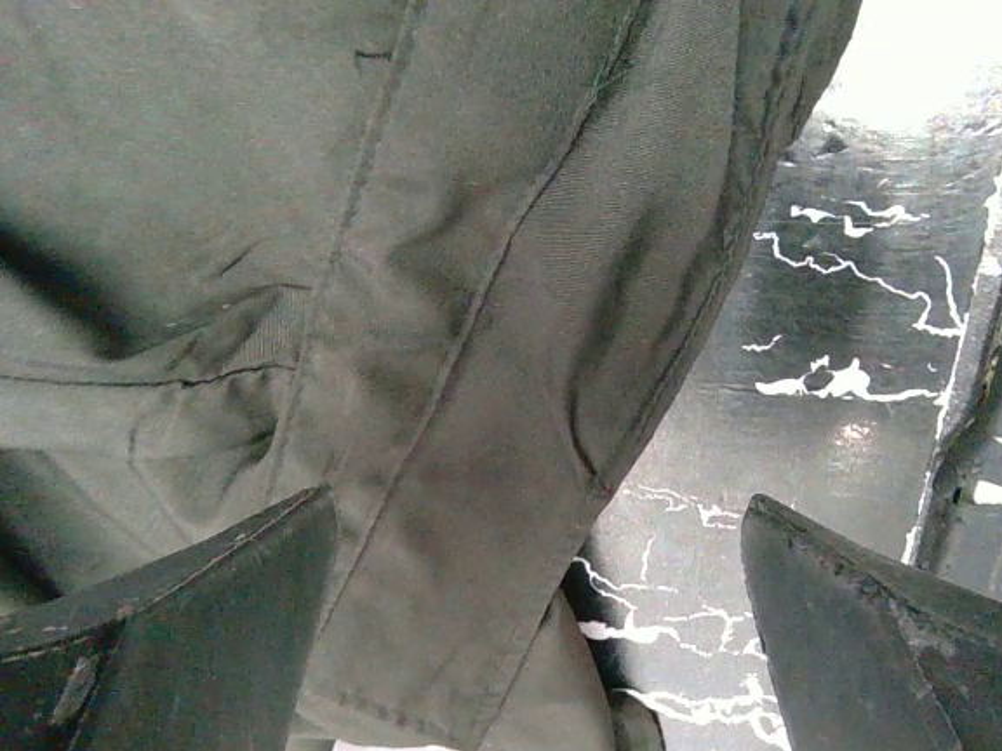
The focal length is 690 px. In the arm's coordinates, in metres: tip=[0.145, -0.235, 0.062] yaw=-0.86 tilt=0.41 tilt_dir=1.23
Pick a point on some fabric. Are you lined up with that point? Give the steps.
Fabric: pixel (218, 294)
Spot straight below the gripper: (554, 459)
Error right in the image ≈ -0.073 m
Error up in the image ≈ 0.041 m
Image right, in the arm's axes = (cos(yaw), sin(yaw)) = (cos(-0.86), sin(-0.86)) = (0.652, -0.758)
Image up, in the arm's axes = (-sin(yaw), cos(yaw)) = (0.758, 0.652)
Move = error right × image right + error up × image up = -0.073 × (0.652, -0.758) + 0.041 × (0.758, 0.652) = (-0.017, 0.082) m
New position = tip + move = (0.145, -0.235) + (-0.017, 0.082) = (0.128, -0.153) m
Length of the move = √((-0.017)² + 0.082²) = 0.084 m
Lined up (within 0.02 m)? 0.084 ≥ 0.02, so no
